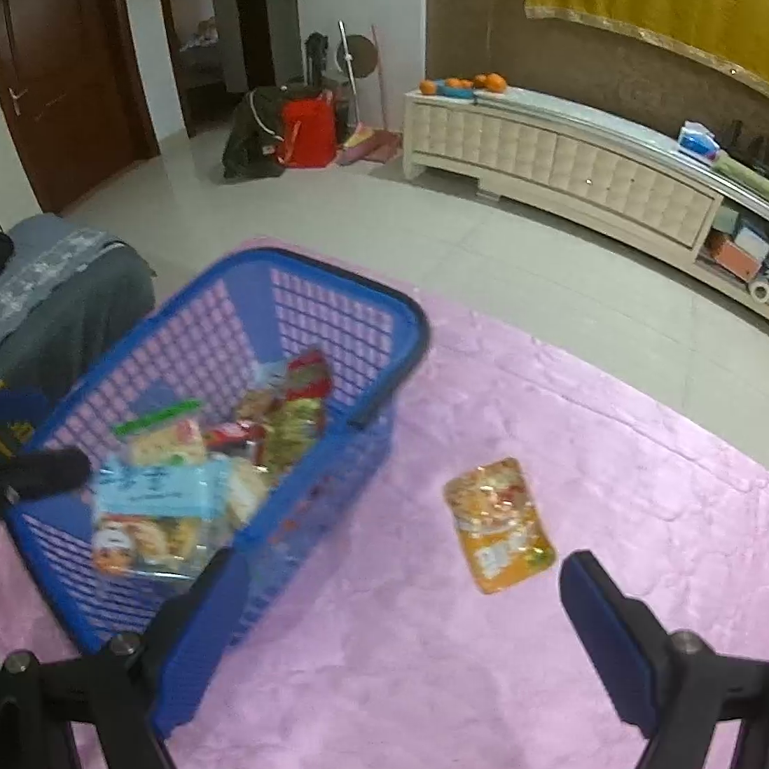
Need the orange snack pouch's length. 0.088 metres
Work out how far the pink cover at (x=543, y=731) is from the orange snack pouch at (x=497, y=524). 0.148 metres
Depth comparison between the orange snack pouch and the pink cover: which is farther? The orange snack pouch
